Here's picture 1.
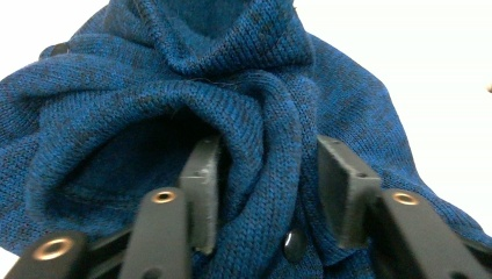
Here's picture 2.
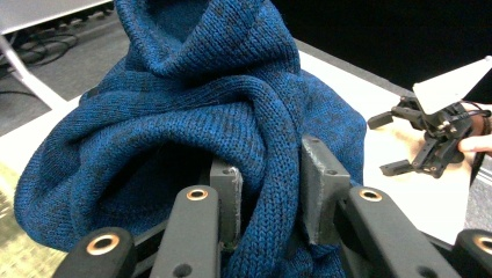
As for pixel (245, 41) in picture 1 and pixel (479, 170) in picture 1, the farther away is pixel (479, 170) in picture 1.
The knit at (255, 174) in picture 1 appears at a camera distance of 8.1 centimeters.
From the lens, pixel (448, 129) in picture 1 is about 16.5 centimeters away.
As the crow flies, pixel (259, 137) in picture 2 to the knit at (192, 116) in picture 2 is 2.5 centimeters.
